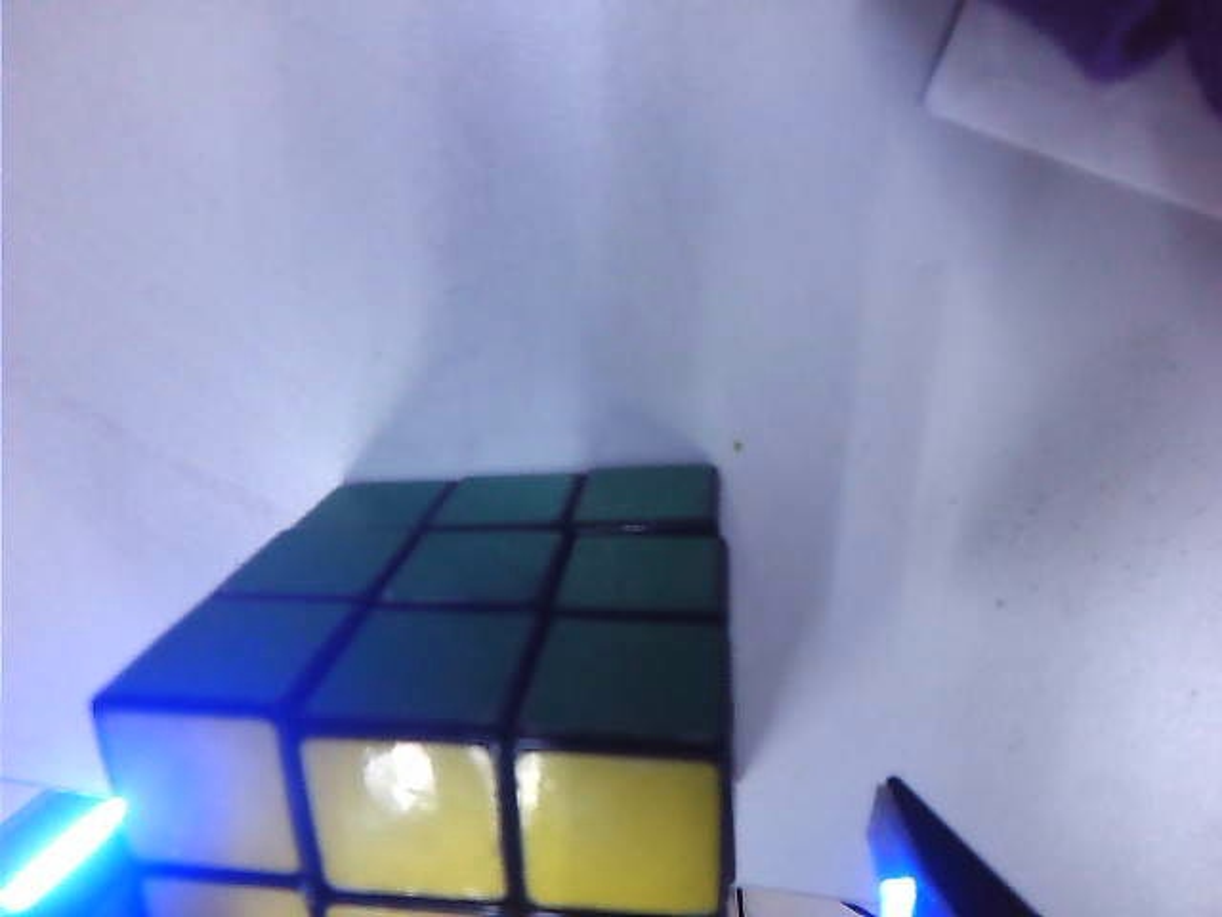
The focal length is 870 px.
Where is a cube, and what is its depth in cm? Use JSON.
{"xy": [193, 715], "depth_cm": 7.8}
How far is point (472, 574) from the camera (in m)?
0.102
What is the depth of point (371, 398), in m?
0.130
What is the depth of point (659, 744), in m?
0.074
